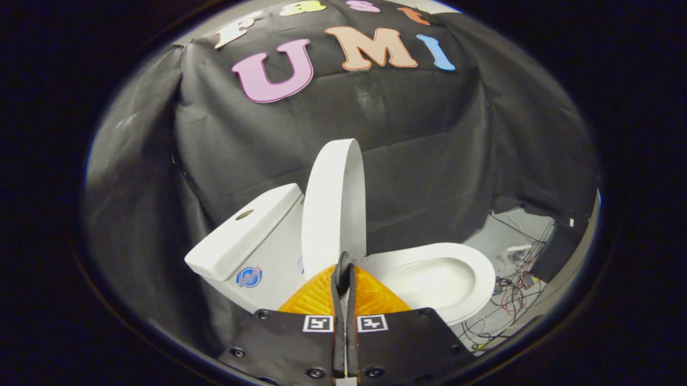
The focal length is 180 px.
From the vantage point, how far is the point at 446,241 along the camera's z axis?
835 millimetres

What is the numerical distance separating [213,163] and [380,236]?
0.783 m

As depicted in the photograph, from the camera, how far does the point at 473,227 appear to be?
843mm

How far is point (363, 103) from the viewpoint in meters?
0.543

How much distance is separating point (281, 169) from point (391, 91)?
0.534m

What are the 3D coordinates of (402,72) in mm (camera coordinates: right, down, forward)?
(217, -579, 489)

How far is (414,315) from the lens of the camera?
6.3cm

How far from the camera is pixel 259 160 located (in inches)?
22.25

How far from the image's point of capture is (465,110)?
611 mm

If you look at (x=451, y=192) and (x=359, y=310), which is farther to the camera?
(x=451, y=192)

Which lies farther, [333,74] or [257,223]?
[333,74]

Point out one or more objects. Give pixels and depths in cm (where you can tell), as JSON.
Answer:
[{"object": "dark box", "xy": [555, 249]}, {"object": "seat ring", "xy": [467, 262]}, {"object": "tank", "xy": [244, 230], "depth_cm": 23.8}]

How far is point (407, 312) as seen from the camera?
0.215 ft

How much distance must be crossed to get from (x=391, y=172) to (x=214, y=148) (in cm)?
71.0

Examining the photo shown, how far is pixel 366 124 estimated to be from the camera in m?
0.582

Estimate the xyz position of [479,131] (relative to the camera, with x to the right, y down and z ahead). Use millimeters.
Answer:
(699, -421, 667)

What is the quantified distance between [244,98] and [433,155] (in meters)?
0.812
